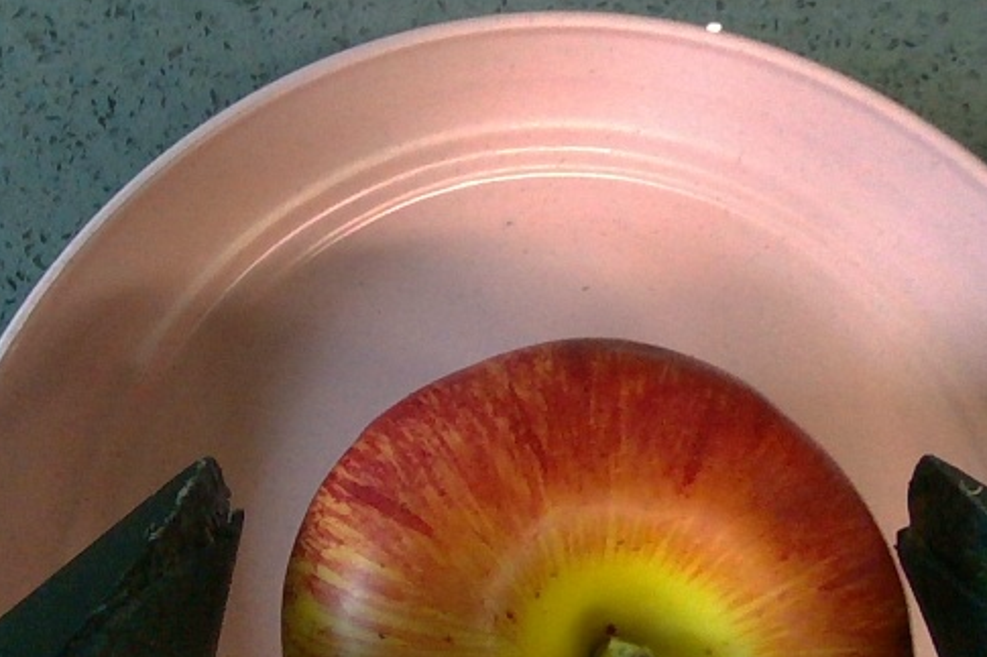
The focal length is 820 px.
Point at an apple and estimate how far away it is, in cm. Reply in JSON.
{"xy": [599, 570], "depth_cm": 8.2}
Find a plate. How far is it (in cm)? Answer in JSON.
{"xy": [503, 74], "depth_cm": 15.2}
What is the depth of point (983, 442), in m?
0.144
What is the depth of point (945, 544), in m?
0.087
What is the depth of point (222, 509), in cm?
9.1
